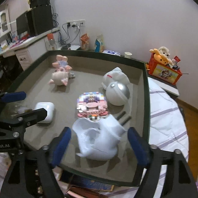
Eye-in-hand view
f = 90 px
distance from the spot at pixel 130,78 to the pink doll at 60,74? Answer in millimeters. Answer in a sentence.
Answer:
Going straight from the spot at pixel 130,78 to the pink doll at 60,74 covers 169 millimeters.
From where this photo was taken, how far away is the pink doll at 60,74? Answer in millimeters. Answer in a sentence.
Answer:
The pink doll at 60,74 has a depth from the camera of 189 millimeters.
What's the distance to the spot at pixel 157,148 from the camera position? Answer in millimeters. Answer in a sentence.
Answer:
The depth of the spot at pixel 157,148 is 64 millimeters.
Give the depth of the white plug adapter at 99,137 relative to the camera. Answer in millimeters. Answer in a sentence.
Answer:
The white plug adapter at 99,137 is at a depth of 94 millimeters.
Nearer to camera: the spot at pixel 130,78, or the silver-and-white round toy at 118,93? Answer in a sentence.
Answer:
Between the spot at pixel 130,78 and the silver-and-white round toy at 118,93, the one more in the foreground is the silver-and-white round toy at 118,93.
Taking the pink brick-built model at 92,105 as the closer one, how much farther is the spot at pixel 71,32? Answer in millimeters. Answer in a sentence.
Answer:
Subtracting the depth of the pink brick-built model at 92,105 from that of the spot at pixel 71,32 gives 747 millimeters.
